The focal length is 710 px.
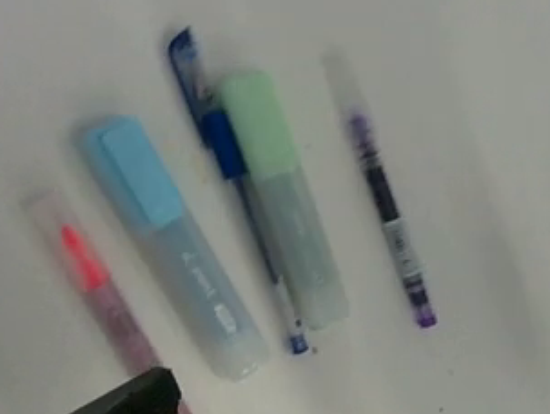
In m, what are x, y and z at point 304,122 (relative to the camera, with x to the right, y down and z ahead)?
(0.015, -0.039, 0.345)

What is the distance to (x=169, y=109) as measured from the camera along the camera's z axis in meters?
0.32

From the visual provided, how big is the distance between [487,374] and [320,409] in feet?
0.34

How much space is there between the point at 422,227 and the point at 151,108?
0.478 feet

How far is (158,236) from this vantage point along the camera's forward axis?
0.30m

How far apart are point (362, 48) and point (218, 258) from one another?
0.432 ft

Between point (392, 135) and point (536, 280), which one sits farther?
point (536, 280)

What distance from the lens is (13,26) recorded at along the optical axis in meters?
0.30

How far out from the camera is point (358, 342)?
342mm

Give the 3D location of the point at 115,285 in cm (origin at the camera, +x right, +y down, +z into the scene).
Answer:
(-6.4, 3.3, 29.9)

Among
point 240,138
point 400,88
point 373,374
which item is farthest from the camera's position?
point 400,88

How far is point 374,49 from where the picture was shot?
0.37 meters

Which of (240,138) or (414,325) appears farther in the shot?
(414,325)

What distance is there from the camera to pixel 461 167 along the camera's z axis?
0.38 meters

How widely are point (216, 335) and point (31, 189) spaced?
9.1 cm

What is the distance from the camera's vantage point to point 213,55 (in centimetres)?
33.0

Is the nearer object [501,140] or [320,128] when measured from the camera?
[320,128]

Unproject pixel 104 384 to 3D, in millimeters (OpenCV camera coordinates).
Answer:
(-68, 71, 292)

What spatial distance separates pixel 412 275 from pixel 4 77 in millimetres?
198

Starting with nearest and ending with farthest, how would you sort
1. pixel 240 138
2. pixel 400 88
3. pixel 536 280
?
pixel 240 138 < pixel 400 88 < pixel 536 280

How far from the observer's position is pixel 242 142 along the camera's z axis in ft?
1.05

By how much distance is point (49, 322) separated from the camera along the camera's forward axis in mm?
287

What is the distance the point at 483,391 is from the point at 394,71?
0.582 ft
